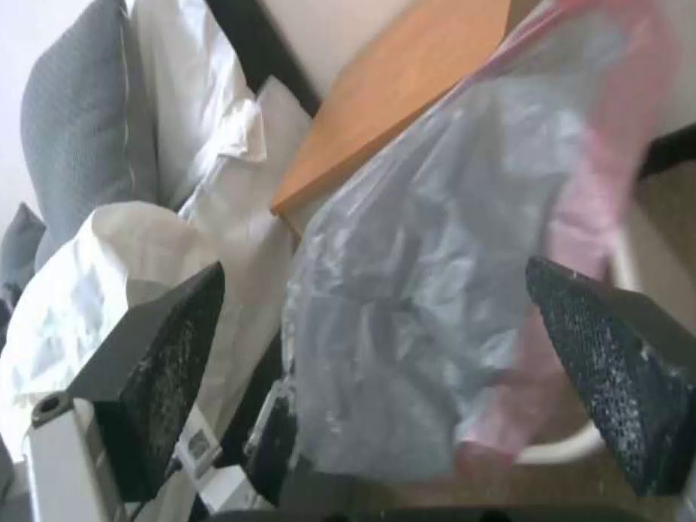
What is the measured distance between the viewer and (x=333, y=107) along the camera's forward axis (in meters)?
0.66

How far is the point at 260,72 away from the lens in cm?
77.4

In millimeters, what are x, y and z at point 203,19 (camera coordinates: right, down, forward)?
(-270, -336, 668)

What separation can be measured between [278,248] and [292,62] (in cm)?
33.9

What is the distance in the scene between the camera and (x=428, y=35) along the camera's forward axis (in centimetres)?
51.5

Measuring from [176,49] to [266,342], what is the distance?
441 mm

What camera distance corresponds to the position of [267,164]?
67.6 cm

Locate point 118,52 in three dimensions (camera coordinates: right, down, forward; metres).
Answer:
(-0.399, -0.271, 0.619)

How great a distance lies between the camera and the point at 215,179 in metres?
0.62

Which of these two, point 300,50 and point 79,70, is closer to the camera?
point 79,70

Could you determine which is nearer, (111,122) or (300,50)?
(111,122)

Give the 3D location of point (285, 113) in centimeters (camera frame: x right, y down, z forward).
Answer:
(-13.0, -22.9, 74.6)

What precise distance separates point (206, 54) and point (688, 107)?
0.83 m

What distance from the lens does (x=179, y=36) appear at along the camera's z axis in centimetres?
66.8

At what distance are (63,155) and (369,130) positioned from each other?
0.52 metres

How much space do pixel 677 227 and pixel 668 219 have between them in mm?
20

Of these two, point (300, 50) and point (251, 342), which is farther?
point (300, 50)

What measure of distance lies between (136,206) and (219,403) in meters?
0.23

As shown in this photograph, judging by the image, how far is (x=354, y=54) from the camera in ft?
2.48

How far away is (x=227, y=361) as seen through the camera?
1.733ft

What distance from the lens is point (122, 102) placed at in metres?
0.61
